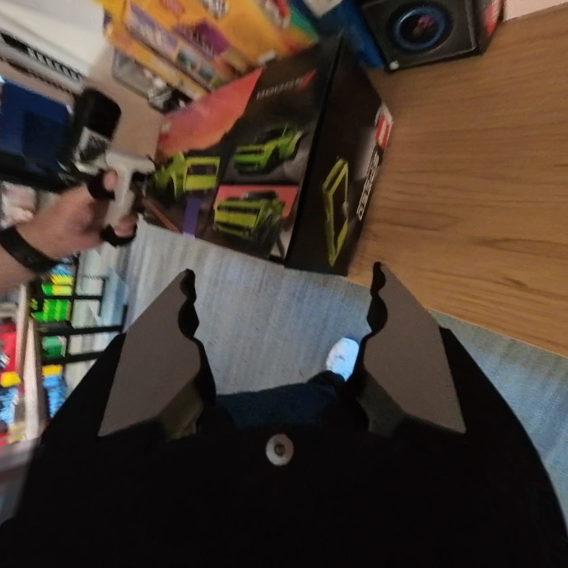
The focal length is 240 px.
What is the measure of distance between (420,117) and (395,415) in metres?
0.23

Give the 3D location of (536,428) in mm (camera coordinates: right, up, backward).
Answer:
(622, -357, -588)

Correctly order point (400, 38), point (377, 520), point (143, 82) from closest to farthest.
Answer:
point (377, 520), point (400, 38), point (143, 82)

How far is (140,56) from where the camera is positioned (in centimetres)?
28.0

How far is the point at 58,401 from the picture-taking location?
4.12 m

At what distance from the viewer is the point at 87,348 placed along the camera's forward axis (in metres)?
3.77

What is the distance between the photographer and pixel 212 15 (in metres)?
0.18

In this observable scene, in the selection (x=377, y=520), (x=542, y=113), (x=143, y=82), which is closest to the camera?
(x=377, y=520)

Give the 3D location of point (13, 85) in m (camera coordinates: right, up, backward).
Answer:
(-1.655, 1.212, -1.458)

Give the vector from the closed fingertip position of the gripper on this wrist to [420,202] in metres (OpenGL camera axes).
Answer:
(0.108, 0.051, -0.034)

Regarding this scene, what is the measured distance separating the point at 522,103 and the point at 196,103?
0.874 ft

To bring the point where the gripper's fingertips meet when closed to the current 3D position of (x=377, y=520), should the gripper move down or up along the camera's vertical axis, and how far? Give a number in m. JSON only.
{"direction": "down", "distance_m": 0.054}

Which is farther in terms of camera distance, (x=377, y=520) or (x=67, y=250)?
(x=67, y=250)

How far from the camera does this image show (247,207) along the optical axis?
177mm

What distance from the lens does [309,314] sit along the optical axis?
1052mm

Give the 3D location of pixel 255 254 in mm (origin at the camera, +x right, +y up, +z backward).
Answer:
(-20, 21, -166)

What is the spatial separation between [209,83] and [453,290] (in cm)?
32.6

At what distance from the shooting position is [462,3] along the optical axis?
0.465 feet

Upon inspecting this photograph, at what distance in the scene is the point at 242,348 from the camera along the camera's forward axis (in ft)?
4.38

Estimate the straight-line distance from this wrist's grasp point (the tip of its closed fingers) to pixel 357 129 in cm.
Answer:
11.2

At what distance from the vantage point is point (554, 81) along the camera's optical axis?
0.468 ft

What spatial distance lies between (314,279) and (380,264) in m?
0.92

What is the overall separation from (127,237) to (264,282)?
3.046 ft

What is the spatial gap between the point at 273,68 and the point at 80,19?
1.34m

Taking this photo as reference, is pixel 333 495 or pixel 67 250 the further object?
pixel 67 250

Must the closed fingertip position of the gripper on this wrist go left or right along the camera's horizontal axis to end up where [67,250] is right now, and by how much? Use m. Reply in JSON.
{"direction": "left", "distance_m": 0.281}

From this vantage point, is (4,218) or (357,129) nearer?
(357,129)
